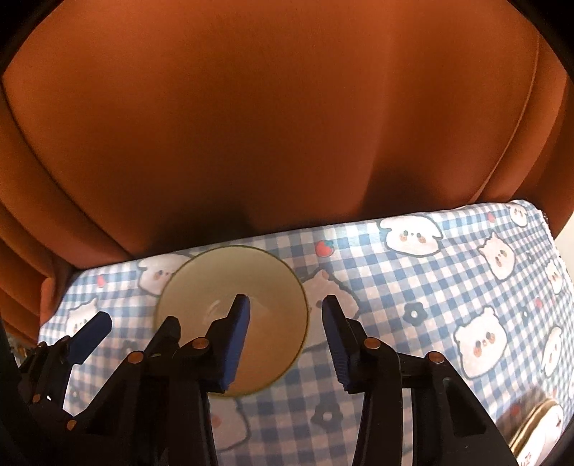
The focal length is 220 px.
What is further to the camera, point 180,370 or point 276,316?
point 276,316

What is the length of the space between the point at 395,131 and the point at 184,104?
0.198 meters

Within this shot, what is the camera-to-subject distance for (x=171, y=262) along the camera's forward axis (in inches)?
10.60

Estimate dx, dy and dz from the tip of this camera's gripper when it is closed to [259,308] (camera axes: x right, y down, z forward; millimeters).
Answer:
(-24, 20, 63)

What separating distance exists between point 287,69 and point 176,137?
108 mm

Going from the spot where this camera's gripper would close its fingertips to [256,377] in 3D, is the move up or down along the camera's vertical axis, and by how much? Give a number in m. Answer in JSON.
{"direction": "down", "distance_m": 0.056}

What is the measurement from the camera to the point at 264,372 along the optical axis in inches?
5.46

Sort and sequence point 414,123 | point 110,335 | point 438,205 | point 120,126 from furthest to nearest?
point 438,205, point 110,335, point 414,123, point 120,126

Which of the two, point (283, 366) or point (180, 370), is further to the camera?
point (283, 366)

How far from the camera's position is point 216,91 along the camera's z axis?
13.3 cm

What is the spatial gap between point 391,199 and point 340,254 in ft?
0.344

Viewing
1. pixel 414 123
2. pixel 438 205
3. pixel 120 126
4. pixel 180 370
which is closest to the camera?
pixel 180 370

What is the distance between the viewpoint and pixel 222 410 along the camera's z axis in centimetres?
16.1

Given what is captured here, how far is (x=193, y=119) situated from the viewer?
14.8 centimetres

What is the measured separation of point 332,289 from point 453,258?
0.188 metres

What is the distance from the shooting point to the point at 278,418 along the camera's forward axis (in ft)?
0.515

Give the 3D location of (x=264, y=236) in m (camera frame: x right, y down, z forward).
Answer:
(-0.026, -0.012, 0.280)

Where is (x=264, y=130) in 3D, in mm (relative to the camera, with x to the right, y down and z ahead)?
(-18, -99, 171)

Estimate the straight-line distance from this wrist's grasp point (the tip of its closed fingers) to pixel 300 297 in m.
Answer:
0.033

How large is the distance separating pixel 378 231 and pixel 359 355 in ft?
0.760

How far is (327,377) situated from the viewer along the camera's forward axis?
0.587ft

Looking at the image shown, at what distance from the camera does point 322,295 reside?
0.764 ft

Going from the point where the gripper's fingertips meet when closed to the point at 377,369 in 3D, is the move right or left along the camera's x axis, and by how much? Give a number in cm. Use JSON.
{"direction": "right", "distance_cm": 3.0}

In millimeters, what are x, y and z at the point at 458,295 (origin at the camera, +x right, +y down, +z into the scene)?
(221, 63, 213)

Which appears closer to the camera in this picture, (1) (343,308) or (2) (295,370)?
(2) (295,370)

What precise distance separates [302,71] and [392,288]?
0.774 ft

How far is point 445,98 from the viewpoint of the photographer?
14.2 centimetres
